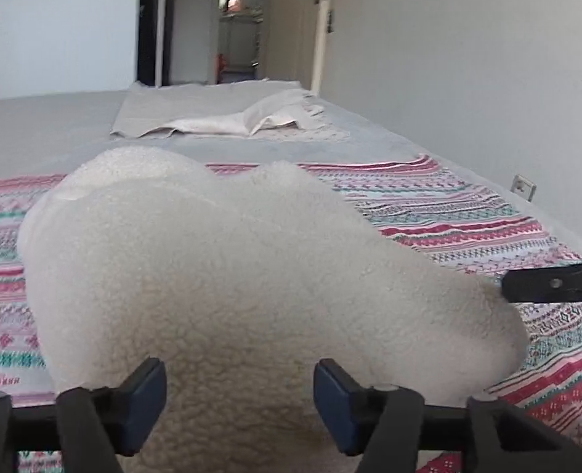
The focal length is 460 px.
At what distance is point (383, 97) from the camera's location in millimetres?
1992

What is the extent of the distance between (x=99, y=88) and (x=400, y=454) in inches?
92.62

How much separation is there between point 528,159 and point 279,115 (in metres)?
0.910

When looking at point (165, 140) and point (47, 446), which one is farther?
point (165, 140)

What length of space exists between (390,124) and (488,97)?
0.536 m

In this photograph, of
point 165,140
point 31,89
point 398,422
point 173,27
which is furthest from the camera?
point 173,27

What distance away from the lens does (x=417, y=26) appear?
1733 millimetres

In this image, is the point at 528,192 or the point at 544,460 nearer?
the point at 544,460

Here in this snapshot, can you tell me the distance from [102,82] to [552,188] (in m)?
2.023

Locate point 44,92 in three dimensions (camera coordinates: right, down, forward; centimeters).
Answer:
(-119.5, -73.3, 196.4)

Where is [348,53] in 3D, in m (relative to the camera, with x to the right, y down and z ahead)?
(0.298, -0.896, 2.128)

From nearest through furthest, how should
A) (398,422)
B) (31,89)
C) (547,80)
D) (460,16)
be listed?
1. (398,422)
2. (547,80)
3. (460,16)
4. (31,89)

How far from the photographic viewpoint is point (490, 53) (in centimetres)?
146.2

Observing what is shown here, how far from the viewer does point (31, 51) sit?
1849 millimetres

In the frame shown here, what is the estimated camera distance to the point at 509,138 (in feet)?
4.829

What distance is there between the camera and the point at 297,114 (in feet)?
3.722

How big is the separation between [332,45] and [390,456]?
2380 mm

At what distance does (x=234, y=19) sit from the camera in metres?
4.169

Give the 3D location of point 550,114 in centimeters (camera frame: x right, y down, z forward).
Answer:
(85.6, -40.3, 129.7)

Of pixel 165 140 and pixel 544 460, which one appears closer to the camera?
pixel 544 460

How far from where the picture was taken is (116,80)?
209.5 centimetres

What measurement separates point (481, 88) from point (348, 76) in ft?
2.586

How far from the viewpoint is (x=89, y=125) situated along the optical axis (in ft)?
3.196
